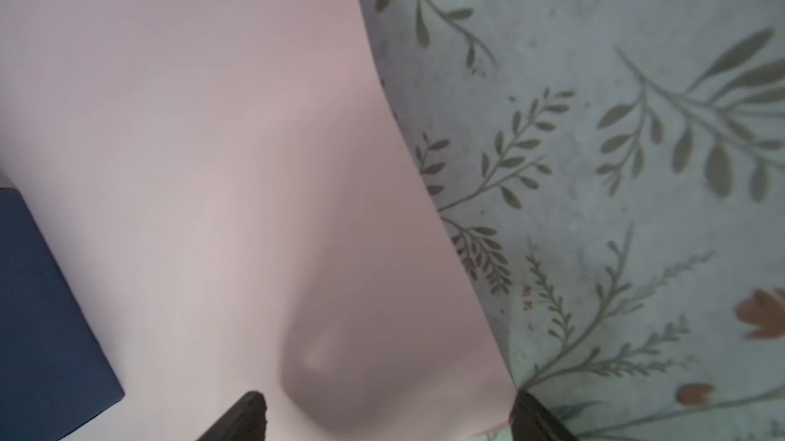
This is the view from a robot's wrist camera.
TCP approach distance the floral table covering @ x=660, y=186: 1.0 centimeters
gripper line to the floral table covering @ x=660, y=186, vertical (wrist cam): up 6.6 centimeters
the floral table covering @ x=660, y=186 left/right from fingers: right 6.6 centimeters
